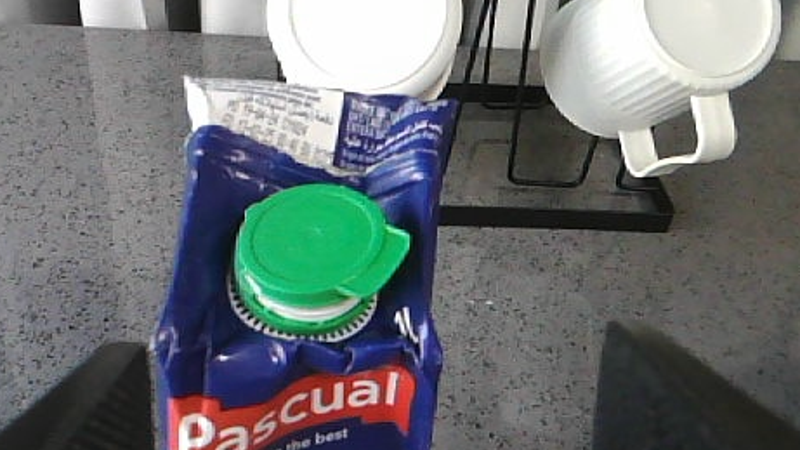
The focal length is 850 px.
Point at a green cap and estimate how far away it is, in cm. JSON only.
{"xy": [320, 251], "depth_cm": 16.7}
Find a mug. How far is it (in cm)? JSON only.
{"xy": [679, 26], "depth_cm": 37.1}
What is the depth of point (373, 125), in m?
0.204
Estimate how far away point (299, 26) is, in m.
0.363
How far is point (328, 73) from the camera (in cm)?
36.2
